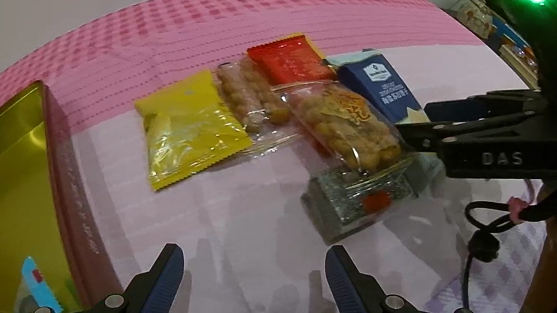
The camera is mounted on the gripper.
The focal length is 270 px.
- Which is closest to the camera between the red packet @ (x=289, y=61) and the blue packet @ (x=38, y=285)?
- The blue packet
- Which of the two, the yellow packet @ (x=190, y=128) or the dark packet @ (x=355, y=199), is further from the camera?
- The yellow packet
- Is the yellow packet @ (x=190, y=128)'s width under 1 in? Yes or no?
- No
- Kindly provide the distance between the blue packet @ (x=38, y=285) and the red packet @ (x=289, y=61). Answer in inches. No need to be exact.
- 10 in
